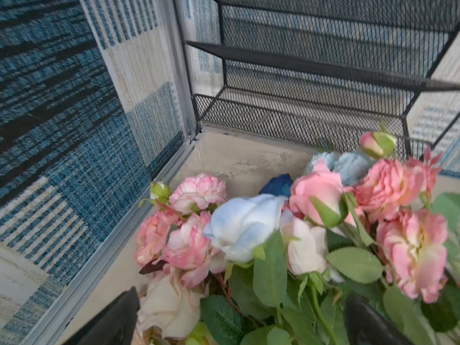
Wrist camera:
1. Would packing the pink bloom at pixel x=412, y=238 away shrink the tally of items right of the gripper in the camera's view?
a. yes b. no
a
2. Right or left: which direction should I push the pink bloom to close its gap with the photo's centre line?
a. left b. right
a
